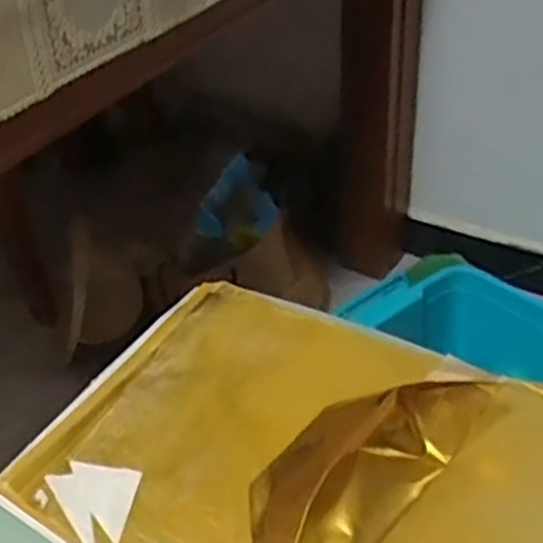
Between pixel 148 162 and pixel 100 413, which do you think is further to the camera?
pixel 148 162

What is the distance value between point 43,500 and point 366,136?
3.314 ft

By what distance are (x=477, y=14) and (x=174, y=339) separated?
449 mm

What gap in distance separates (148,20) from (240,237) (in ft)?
1.914

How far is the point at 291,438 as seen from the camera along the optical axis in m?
0.502

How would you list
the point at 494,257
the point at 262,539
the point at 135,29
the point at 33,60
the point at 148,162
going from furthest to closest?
1. the point at 148,162
2. the point at 494,257
3. the point at 135,29
4. the point at 33,60
5. the point at 262,539

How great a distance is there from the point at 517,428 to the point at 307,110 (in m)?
0.942

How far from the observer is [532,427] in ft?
1.658

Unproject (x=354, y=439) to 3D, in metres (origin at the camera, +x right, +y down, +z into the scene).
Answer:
(0.045, 0.094, 0.449)

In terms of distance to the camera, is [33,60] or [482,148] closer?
[33,60]

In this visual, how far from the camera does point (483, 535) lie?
452mm

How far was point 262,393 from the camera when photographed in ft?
1.758

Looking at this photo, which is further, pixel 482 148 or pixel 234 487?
pixel 482 148

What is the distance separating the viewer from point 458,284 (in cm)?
105.7

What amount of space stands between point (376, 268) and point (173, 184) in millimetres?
447

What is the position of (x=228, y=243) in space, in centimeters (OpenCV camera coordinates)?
(-6.7, -4.2, 114.8)

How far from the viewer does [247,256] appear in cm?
111.4

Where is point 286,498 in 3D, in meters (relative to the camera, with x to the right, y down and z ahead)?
(0.007, 0.128, 0.451)

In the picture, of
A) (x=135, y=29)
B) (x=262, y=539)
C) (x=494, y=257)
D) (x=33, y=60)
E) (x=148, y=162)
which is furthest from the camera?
(x=148, y=162)

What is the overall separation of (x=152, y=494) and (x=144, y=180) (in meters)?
1.168

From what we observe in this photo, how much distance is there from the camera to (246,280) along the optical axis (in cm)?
112.7

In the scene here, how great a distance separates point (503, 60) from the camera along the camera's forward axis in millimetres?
832

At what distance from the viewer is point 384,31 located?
116.1 centimetres
